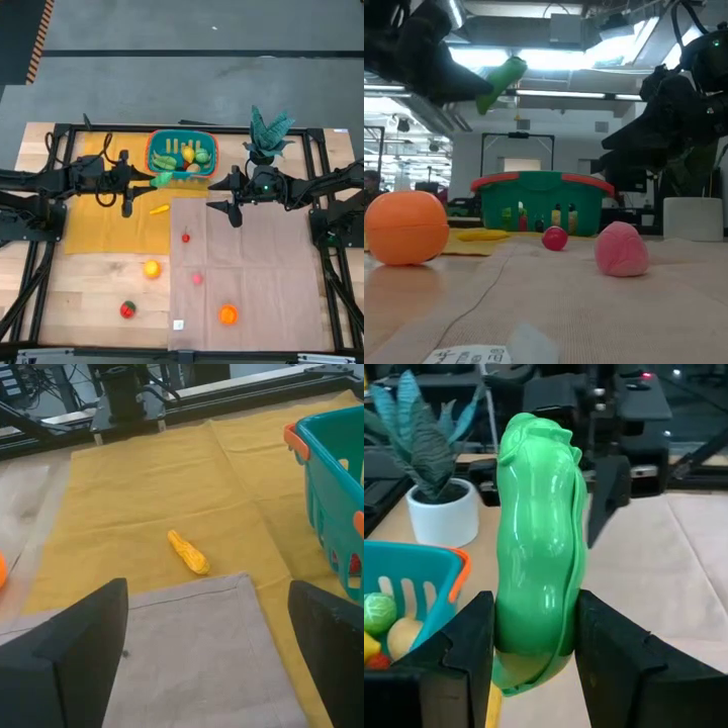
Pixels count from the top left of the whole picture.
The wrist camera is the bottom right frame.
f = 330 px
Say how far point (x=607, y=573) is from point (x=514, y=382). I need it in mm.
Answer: 626 millimetres.
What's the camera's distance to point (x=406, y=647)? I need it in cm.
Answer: 28.5 centimetres.
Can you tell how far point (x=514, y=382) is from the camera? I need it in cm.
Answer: 83.4 centimetres.
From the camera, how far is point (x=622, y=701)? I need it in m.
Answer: 0.069 metres.
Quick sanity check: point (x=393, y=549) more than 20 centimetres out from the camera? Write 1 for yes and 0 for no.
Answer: 1
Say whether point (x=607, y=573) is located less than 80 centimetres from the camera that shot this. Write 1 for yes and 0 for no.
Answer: 1
